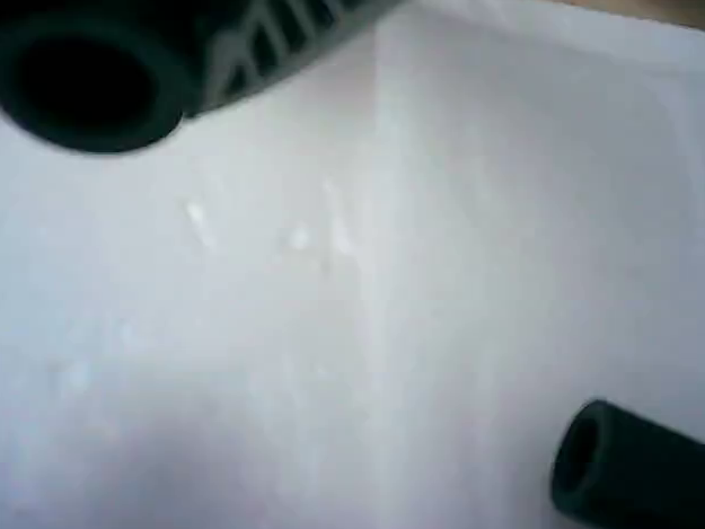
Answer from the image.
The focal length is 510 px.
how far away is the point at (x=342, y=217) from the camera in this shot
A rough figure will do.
Approx. 19 centimetres
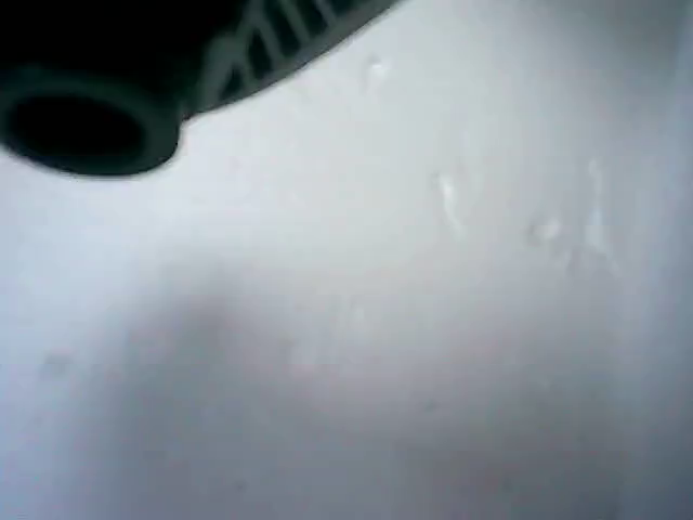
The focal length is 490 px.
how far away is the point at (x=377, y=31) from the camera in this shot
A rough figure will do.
Approx. 17 centimetres
